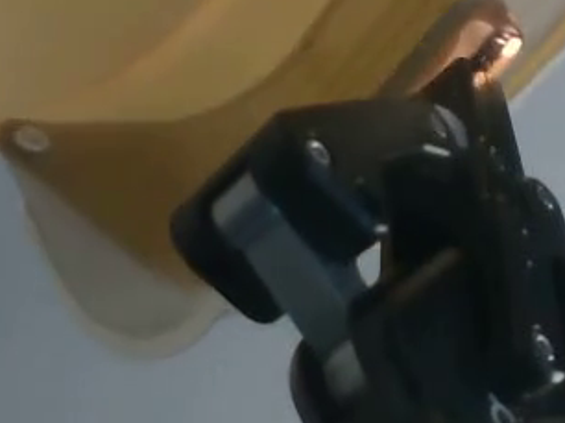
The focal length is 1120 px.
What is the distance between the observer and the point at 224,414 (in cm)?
133.9

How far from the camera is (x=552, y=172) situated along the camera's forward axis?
1349 millimetres

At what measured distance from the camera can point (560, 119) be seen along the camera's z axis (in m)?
1.351

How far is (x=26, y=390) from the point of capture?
134.8 centimetres

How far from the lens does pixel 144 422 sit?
1.342 m

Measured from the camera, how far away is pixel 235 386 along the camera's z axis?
1340 mm

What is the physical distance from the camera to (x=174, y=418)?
1.340 m
